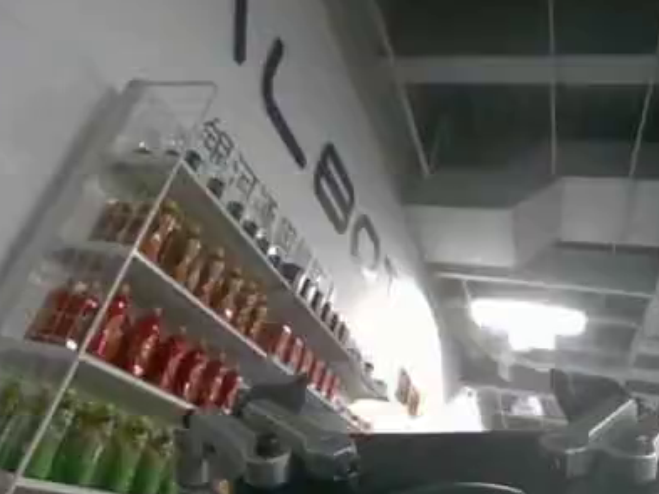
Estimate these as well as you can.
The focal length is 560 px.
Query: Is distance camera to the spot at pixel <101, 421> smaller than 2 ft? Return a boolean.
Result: false
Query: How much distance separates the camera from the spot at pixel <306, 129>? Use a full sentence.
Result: The spot at pixel <306, 129> has a depth from the camera of 10.8 ft.
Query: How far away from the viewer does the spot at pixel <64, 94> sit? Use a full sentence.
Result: The spot at pixel <64, 94> is at a depth of 6.1 ft.
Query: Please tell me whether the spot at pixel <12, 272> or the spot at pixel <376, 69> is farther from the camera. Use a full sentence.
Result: Between the spot at pixel <12, 272> and the spot at pixel <376, 69>, the greater distance from the camera belongs to the spot at pixel <376, 69>.
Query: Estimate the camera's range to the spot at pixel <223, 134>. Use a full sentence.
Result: The photo places the spot at pixel <223, 134> at a depth of 8.5 ft.
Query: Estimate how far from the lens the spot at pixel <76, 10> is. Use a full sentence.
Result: From the viewpoint of this photo, the spot at pixel <76, 10> is 6.1 ft away.
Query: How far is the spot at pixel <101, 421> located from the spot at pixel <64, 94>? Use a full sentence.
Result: A straight line from the spot at pixel <101, 421> to the spot at pixel <64, 94> would be 3.3 ft long.
